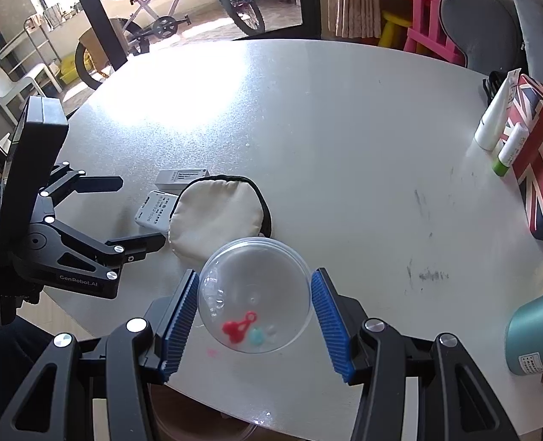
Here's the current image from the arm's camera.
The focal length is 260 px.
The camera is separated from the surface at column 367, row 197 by 9in.
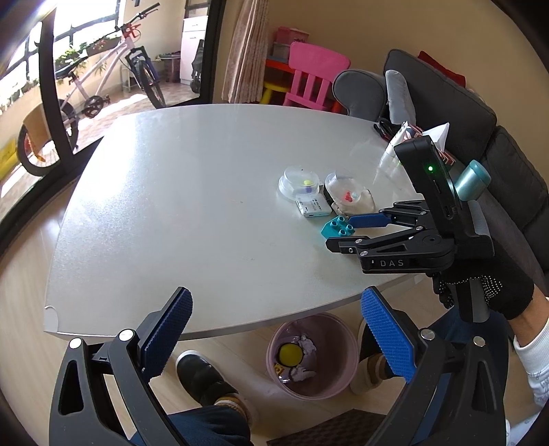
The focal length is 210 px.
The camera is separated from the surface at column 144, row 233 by 9in.
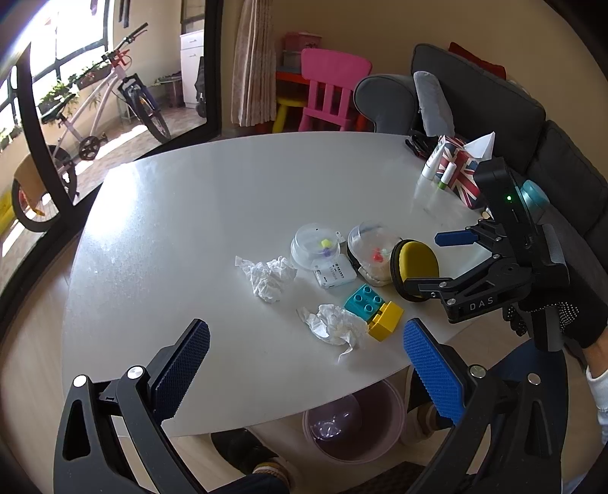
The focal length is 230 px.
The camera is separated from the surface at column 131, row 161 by 45in.
